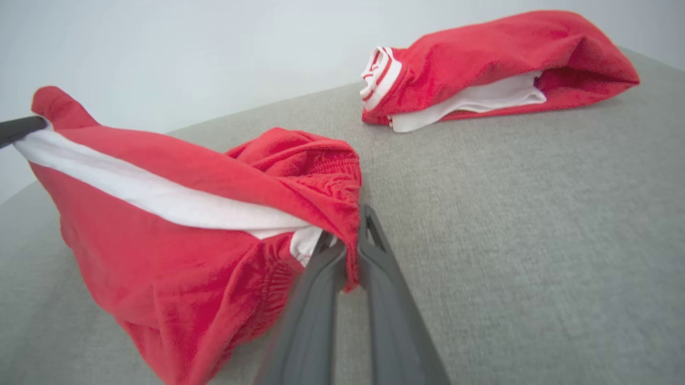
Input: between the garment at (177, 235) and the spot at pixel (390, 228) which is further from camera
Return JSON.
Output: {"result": "spot at pixel (390, 228)"}
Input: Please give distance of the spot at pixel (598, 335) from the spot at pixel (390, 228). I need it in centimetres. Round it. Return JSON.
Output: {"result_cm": 10}
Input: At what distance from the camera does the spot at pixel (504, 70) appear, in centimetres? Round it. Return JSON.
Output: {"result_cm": 18}
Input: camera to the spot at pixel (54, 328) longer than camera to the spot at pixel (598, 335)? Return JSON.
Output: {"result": true}
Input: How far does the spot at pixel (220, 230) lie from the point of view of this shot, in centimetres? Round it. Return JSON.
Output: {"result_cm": 12}
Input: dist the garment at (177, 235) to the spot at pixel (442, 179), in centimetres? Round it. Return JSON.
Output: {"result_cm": 16}
